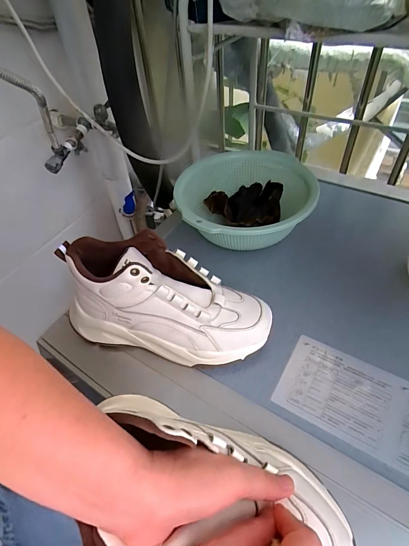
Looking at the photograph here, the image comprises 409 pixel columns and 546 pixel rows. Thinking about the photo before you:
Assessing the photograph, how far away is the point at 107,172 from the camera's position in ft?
3.160

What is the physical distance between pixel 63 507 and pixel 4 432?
6.3 cm

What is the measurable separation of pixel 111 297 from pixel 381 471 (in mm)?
327

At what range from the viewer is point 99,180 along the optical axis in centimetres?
99.5

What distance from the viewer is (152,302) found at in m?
0.366

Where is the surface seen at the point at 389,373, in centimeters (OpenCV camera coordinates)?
(21.6, 11.7, 38.1)

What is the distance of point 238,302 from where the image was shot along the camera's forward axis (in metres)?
0.396

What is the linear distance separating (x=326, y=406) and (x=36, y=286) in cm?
85.8

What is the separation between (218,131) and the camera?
115.9 cm

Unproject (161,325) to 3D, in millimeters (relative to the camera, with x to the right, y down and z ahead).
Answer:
(-50, 60, 377)

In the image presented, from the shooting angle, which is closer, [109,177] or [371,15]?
[371,15]

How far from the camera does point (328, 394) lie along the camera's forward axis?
371 millimetres

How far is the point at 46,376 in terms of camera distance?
23.2cm

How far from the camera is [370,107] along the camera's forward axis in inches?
62.83

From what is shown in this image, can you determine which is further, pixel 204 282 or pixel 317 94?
pixel 317 94

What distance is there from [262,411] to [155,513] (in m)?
0.183

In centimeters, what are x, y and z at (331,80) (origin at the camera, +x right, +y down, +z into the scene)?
(42.2, -64.1, 108.6)

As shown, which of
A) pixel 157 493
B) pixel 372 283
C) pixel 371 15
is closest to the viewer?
pixel 157 493

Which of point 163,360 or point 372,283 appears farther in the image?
point 372,283

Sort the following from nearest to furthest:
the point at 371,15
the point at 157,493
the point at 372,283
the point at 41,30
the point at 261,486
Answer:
1. the point at 157,493
2. the point at 261,486
3. the point at 371,15
4. the point at 372,283
5. the point at 41,30

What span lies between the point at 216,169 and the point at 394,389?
42.6cm

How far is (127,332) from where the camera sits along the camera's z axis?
399 mm

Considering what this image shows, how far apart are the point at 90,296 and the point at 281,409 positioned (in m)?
0.252
